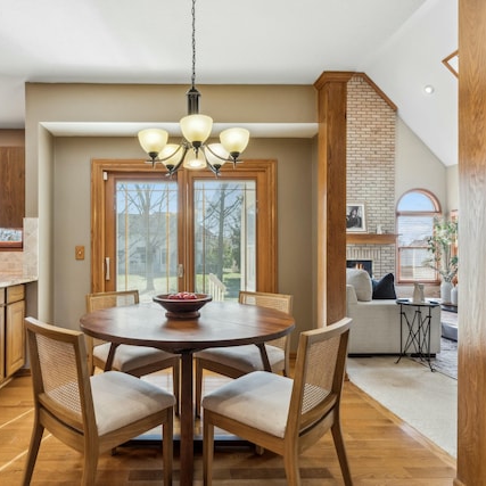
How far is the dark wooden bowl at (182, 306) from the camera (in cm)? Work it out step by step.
Edges: (152, 300), (212, 300)
Real size: about 32.0 cm
Size in the image = 212 - 152 = 60 px
Focal length: about 360 px
Distance from the camera = focal length * real size / size in the image = 360 * 32.0 / 60 = 192.0 cm
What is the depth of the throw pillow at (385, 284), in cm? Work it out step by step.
Edges: (388, 273), (388, 299)
Real size: about 30.8 cm
Size in the image = 299 - 273 = 26 px
Distance from the camera = focal length * real size / size in the image = 360 * 30.8 / 26 = 426.5 cm
